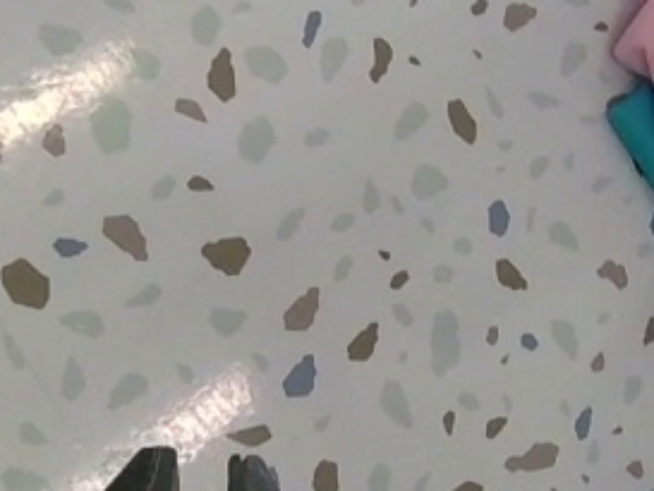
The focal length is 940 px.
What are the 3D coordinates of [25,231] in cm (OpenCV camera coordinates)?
(-10.5, -0.5, 31.7)

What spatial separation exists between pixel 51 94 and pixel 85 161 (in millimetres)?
26

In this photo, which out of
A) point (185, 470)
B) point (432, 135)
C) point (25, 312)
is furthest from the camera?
point (432, 135)

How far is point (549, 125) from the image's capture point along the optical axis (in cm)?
44.2

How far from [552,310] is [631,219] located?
0.221ft

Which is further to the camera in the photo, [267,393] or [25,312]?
[267,393]

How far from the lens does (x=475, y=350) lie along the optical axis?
40.8 cm

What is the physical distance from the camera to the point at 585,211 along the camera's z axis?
0.449 m

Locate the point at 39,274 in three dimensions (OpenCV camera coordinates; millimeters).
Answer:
(-100, 10, 318)

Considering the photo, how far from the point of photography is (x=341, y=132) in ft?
1.265

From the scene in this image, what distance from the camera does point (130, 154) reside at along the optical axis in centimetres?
33.9

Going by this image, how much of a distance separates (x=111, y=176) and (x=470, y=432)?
0.188m

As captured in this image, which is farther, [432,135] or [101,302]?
[432,135]

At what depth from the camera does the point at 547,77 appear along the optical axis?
0.444m

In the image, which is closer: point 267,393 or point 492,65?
point 267,393

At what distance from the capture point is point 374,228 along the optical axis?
0.389 metres

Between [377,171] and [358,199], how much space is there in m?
0.016

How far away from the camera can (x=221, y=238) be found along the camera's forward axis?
354 millimetres

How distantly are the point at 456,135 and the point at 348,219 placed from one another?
6.8cm

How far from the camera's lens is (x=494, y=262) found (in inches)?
16.47

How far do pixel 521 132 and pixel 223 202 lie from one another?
15.2 cm

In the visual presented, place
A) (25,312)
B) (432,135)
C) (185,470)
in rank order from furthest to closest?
(432,135), (185,470), (25,312)

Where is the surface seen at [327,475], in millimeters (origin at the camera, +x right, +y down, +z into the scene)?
(0, 91, 366)
